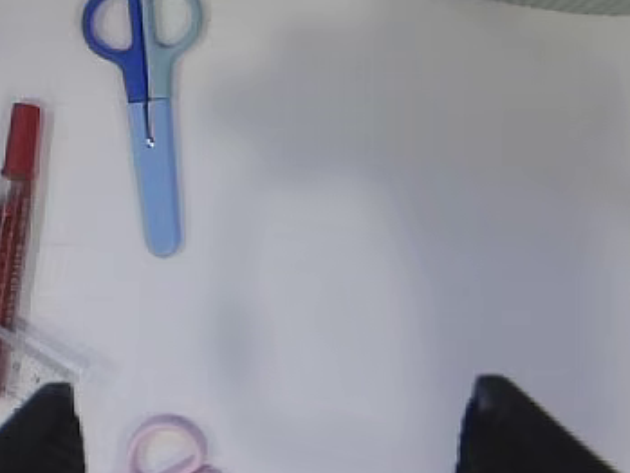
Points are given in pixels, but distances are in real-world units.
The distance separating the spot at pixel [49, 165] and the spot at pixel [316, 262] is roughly 127 millimeters.
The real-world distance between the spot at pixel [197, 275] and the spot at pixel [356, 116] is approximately 97 millimeters.
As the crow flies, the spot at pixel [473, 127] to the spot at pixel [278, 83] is 86 millimeters.
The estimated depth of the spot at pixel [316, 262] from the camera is 379 millimeters.
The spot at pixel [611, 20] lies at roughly 381 millimeters from the camera.
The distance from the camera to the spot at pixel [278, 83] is 387 millimeters.
